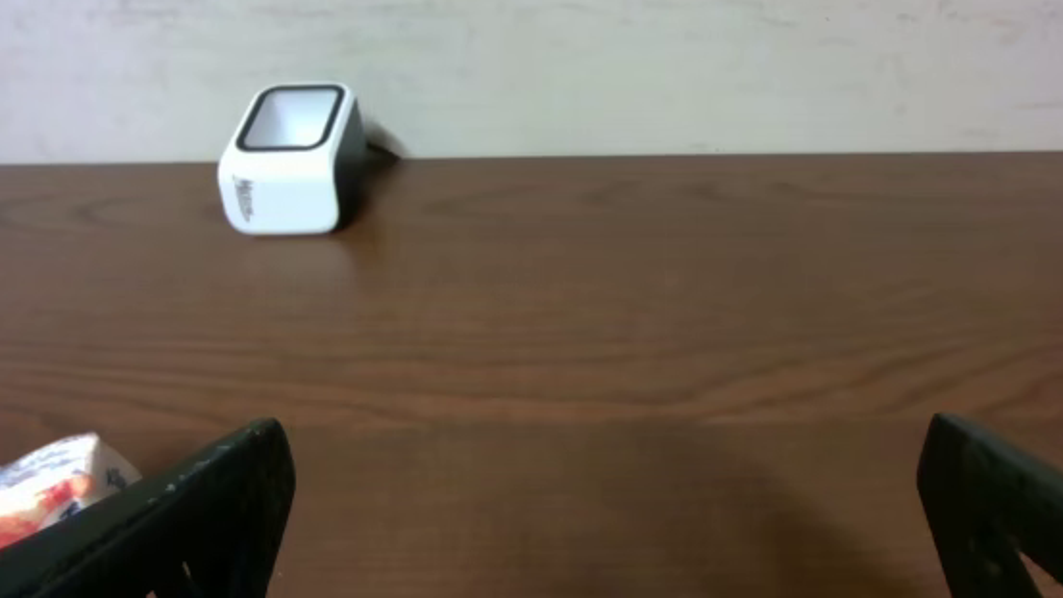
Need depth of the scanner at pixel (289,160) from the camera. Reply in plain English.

The range from the camera to the scanner at pixel (289,160) is 46 cm.

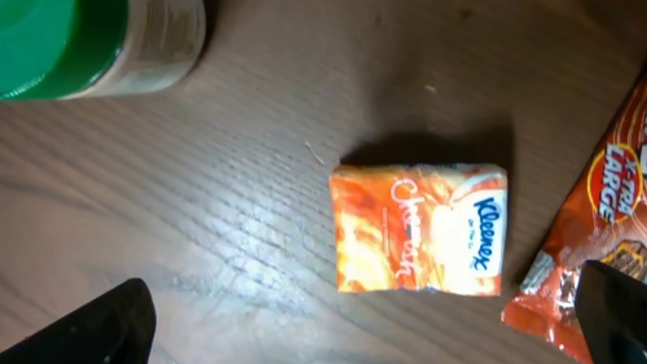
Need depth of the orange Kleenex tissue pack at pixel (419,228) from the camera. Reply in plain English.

The range from the camera to the orange Kleenex tissue pack at pixel (419,228) is 17 cm.

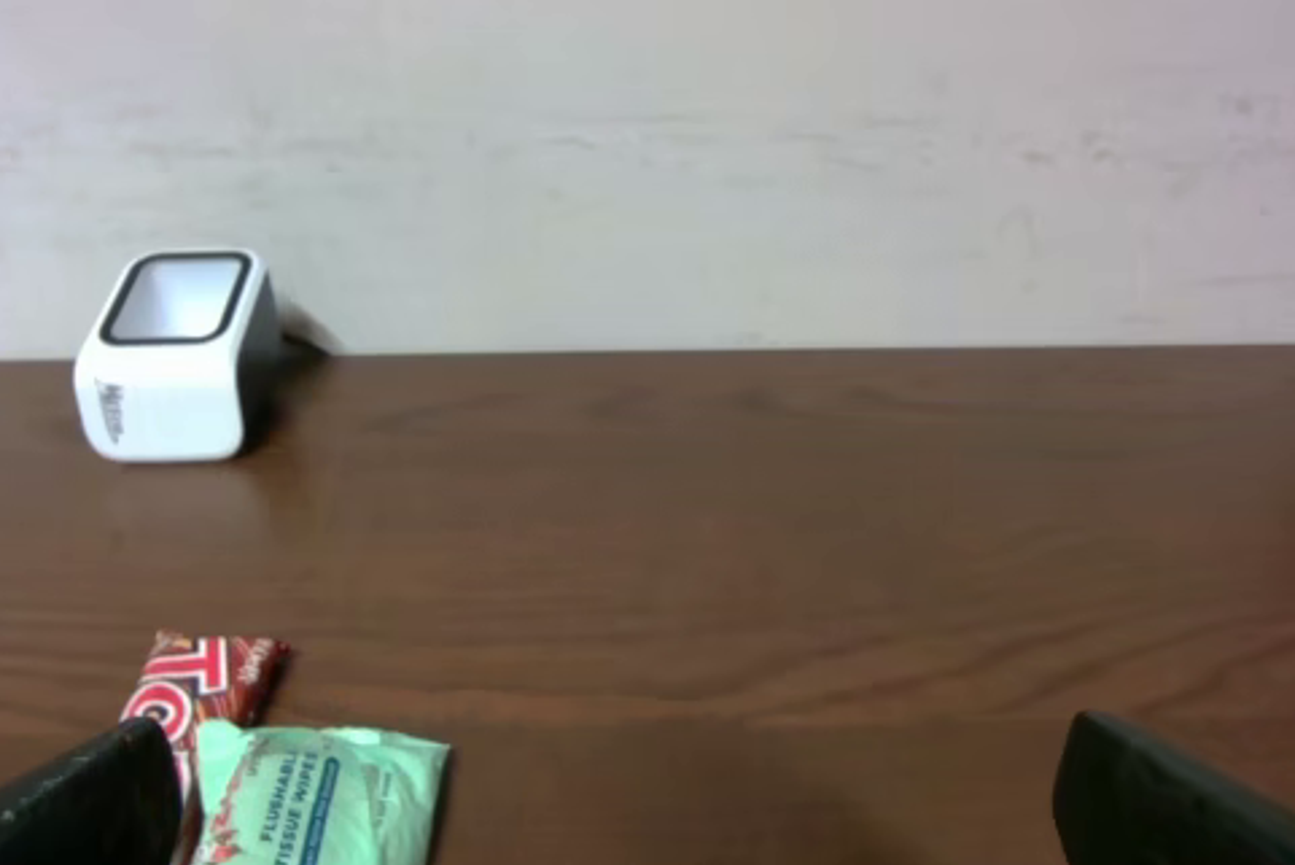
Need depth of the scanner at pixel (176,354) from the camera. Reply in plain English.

The range from the camera to the scanner at pixel (176,354) is 46 cm.

